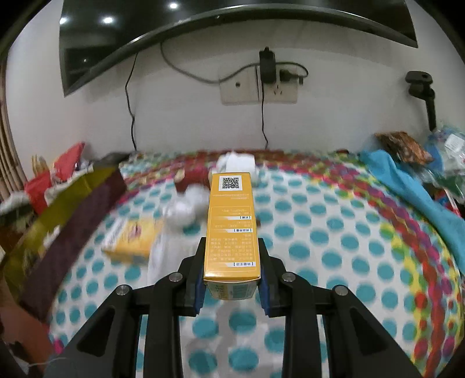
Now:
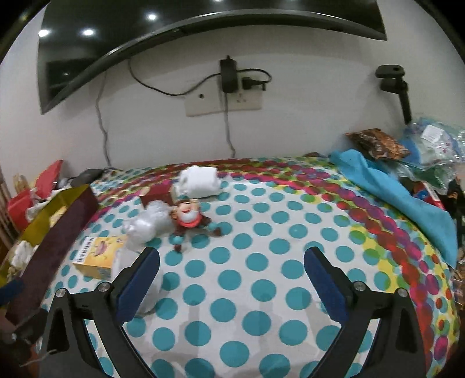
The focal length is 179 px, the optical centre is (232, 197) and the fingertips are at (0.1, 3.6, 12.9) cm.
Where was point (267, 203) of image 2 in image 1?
[304, 195]
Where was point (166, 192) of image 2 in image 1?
[202, 178]
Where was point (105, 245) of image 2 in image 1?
[138, 229]
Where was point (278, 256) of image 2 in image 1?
[318, 247]
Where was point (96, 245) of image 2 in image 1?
[128, 230]
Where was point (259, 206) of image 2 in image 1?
[297, 198]
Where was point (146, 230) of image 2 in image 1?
[185, 215]
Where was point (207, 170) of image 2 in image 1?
[245, 159]
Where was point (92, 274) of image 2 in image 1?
[122, 259]
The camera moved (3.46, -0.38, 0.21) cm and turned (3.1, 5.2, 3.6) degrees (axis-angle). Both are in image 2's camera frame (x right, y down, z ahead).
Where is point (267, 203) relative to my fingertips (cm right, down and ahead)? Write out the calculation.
Same point in image 1: (304, 195)
Lens distortion: too large to triangulate
Depth by eye ≈ 26.6 cm
Right of the camera = (x − centre x) × depth / focal length = (267 − 232) × 26.6 / 179 = 5.2 cm
Down from the camera = (y − centre y) × depth / focal length = (203 − 197) × 26.6 / 179 = 0.9 cm
From the fingertips = (right, down, depth) − fingertips = (5.2, 0.9, 26.6) − (0.1, 3.6, 12.9) = (5.1, -2.7, 13.7) cm
Is that point where the fingertips would close? no
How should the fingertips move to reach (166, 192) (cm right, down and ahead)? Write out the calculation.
Same point in image 1: (202, 178)
Lens distortion: too large to triangulate
Depth by eye ≈ 27.5 cm
Right of the camera ≈ -10.6 cm
Down from the camera ≈ -0.7 cm
From the fingertips = (right, down, depth) − fingertips = (-10.6, -0.7, 27.5) − (0.1, 3.6, 12.9) = (-10.7, -4.3, 14.6) cm
Is that point where the fingertips would close? no
